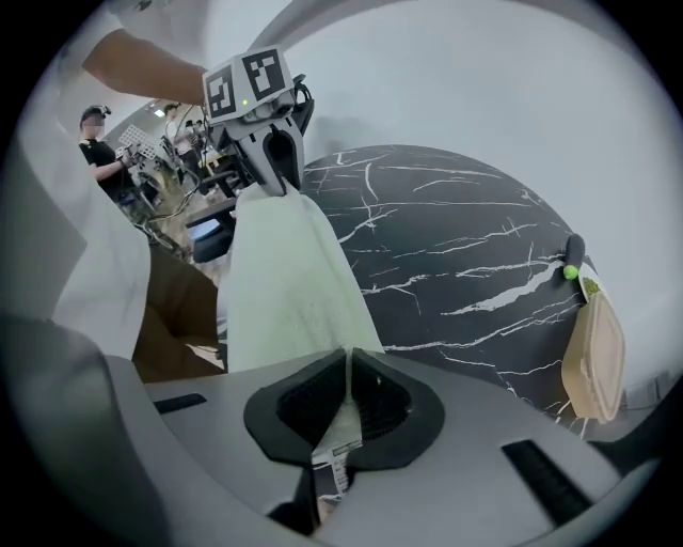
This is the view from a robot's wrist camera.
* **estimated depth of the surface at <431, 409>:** 4.4 cm
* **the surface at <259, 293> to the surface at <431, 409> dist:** 15.1 cm
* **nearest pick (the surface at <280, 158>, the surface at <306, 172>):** the surface at <280, 158>
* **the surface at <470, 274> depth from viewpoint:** 16.2 cm
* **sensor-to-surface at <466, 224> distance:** 21.0 cm
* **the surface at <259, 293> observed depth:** 13.9 cm
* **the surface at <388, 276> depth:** 17.1 cm
